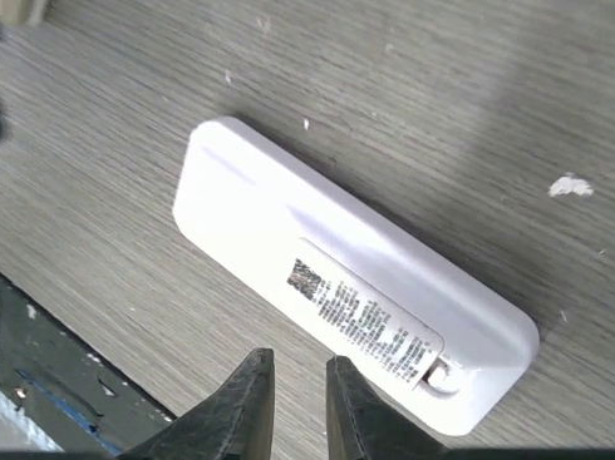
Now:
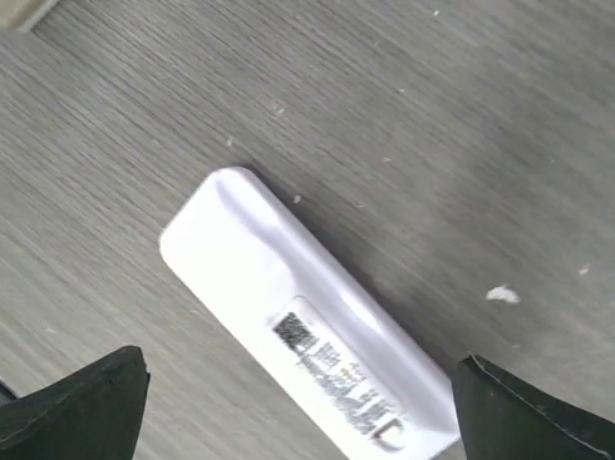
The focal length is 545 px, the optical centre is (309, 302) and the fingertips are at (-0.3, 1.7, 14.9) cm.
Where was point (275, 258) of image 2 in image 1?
[277, 200]
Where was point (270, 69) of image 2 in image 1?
out of view
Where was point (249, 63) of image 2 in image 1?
out of view
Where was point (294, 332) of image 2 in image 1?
[306, 280]
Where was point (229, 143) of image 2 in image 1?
[227, 79]
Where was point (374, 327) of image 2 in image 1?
[397, 257]
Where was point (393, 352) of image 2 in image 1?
[423, 282]
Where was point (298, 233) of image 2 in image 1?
[298, 165]
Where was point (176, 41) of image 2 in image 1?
out of view
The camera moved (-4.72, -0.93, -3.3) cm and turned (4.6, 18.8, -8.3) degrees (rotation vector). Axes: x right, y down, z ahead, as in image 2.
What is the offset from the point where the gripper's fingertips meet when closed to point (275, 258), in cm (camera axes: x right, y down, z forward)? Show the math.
Same point in image 1: (277, 200)
Lens distortion: small
Corrected for the turn = (277, 200) rotated by (-4.6, -18.8, 8.3) degrees = (103, 222)
Disparity in x = 103 - 275 = -172 px
Pixels from centre = 103 - 309 = -206 px
Depth = (focal length × move right - pixels from centre × move ahead) / disparity = (545 × (-4.72) - (-206) × (-3.3)) / (-172) = (-2572.4 - 679.8) / (-172) = -3252.2 / (-172) = 18.9 cm
Right of the camera = (x - centre x) × depth / focal length = (275 - 309) × 18.9 / 545 = -1.2 cm
Down from the camera = (y - centre y) × depth / focal length = (258 - 302) × 18.9 / 545 = -1.5 cm
From the fingertips = (right, down, depth) - fingertips = (-1.2, -1.5, 18.9) - (-0.3, 1.7, 14.9) = (-0.9, -3.2, 4.0) cm
Between the fingers? no
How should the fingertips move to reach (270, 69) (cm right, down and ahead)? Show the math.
Same point in image 1: out of view, so can't triangulate
Estimated depth ≈ 19.8 cm
Right of the camera = (x - centre x) × depth / focal length = (270 - 309) × 19.8 / 545 = -1.4 cm
Down from the camera = (y - centre y) × depth / focal length = (69 - 302) × 19.8 / 545 = -8.5 cm
From the fingertips = (right, down, depth) - fingertips = (-1.4, -8.5, 19.8) - (-0.3, 1.7, 14.9) = (-1.1, -10.2, 4.9) cm
Between the fingers? no
